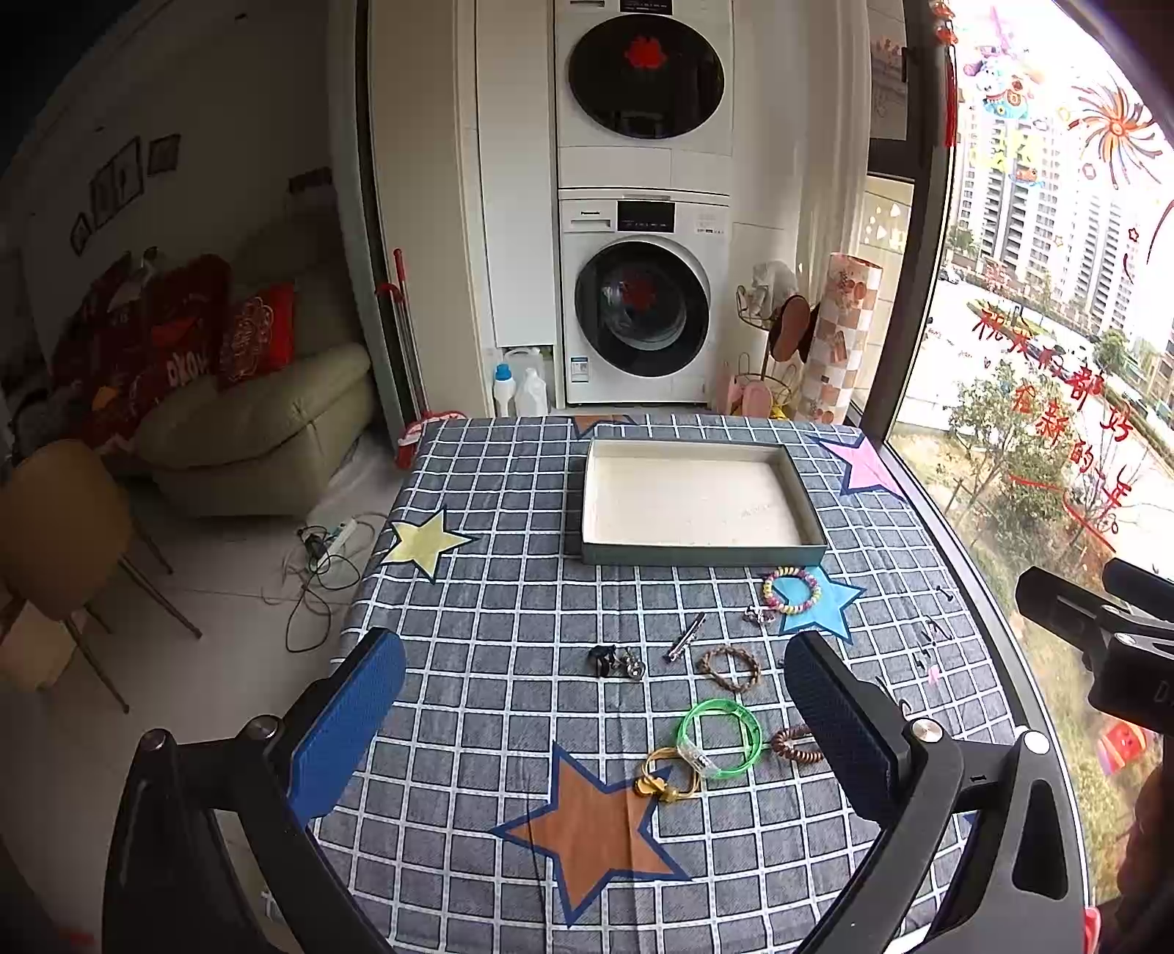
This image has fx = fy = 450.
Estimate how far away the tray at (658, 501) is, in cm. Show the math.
True span ~ 30.5 cm
Edge pixels: (584, 501), (812, 505)
Apparent span = sqrt((812 - 584)**2 + (505 - 501)**2) = 228 px
Distance = focal length * true span / apparent span = 450 * 30.5 / 228 = 60.2 cm
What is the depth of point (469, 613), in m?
0.464
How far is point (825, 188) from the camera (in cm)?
108.7
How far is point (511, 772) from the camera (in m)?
0.336
